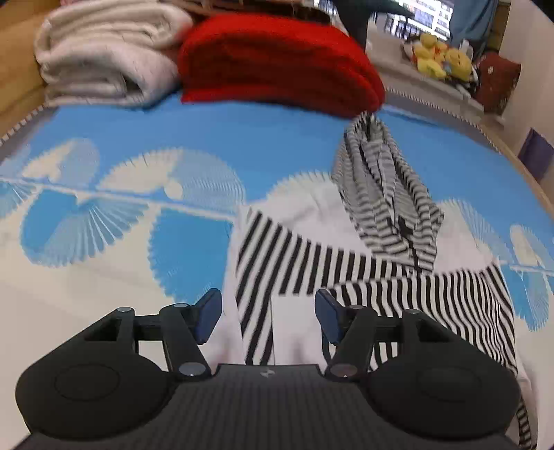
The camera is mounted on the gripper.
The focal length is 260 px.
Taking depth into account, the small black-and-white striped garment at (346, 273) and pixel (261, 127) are 16.4 inches apart.
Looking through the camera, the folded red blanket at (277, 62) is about 21.2 inches away.
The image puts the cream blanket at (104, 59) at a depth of 18.8 inches.
